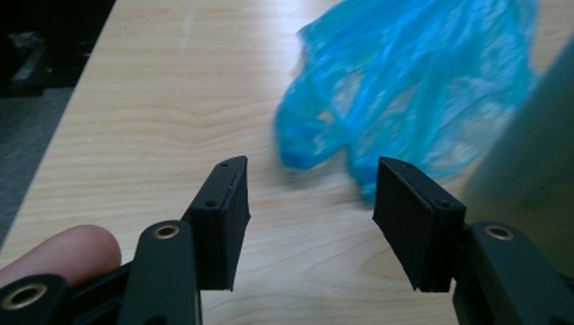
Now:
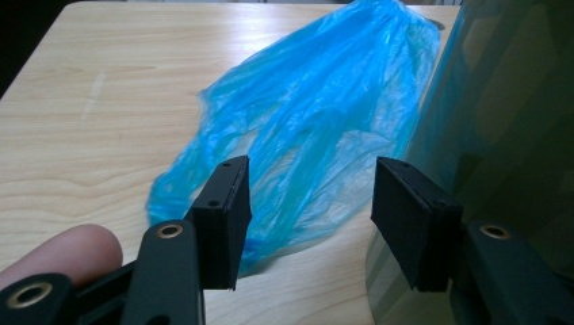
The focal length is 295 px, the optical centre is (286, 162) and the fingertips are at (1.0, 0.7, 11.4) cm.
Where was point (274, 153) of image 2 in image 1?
[385, 94]
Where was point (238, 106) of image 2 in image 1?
[340, 46]
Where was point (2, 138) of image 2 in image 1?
[109, 70]
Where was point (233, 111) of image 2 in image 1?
[335, 51]
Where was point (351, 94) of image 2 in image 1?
[455, 39]
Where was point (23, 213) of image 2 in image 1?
[144, 137]
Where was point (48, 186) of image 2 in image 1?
[161, 114]
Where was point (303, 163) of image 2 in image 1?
[420, 104]
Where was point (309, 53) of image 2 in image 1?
out of view
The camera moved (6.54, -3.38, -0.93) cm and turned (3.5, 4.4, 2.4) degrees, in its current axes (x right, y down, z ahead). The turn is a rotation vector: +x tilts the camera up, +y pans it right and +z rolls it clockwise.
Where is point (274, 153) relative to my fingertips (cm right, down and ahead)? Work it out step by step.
Match in image 1: (385, 94)
Lens distortion: small
With the camera's turn undone = (385, 94) rotated by (-3.5, -4.4, -2.4) degrees = (357, 111)
Shift in x = 357 - 274 = 83 px
Pixels from centre = 357 - 286 = 71 px
Depth = (focal length * move right - pixels from centre * move ahead) / shift = (295 * 6.54 - 71 * (-0.93)) / 83 = (1929.3 - (-66.03)) / 83 = 1995.33 / 83 = 24.0 cm
Right of the camera = (x - centre x) * depth / focal length = (274 - 286) * 24.0 / 295 = -1.0 cm
Down from the camera = (y - centre y) * depth / focal length = (153 - 162) * 24.0 / 295 = -0.7 cm
From the fingertips = (right, down, depth) - fingertips = (-1.0, -0.7, 24.0) - (1.0, 0.7, 11.4) = (-2.0, -1.4, 12.6) cm
Between the fingers? no
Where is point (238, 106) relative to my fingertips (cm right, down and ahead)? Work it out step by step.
Match in image 1: (340, 46)
Lens distortion: small
With the camera's turn undone = (340, 46) rotated by (-3.5, -4.4, -2.4) degrees = (312, 66)
Shift in x = 312 - 238 = 74 px
Pixels from centre = 312 - 286 = 26 px
Depth = (focal length * move right - pixels from centre * move ahead) / shift = (295 * 6.54 - 26 * (-0.93)) / 74 = (1929.3 - (-24.18)) / 74 = 1953.48 / 74 = 26.4 cm
Right of the camera = (x - centre x) * depth / focal length = (238 - 286) * 26.4 / 295 = -4.3 cm
Down from the camera = (y - centre y) * depth / focal length = (106 - 162) * 26.4 / 295 = -5.0 cm
From the fingertips = (right, down, depth) - fingertips = (-4.3, -5.0, 26.4) - (1.0, 0.7, 11.4) = (-5.3, -5.7, 15.0) cm
Between the fingers? no
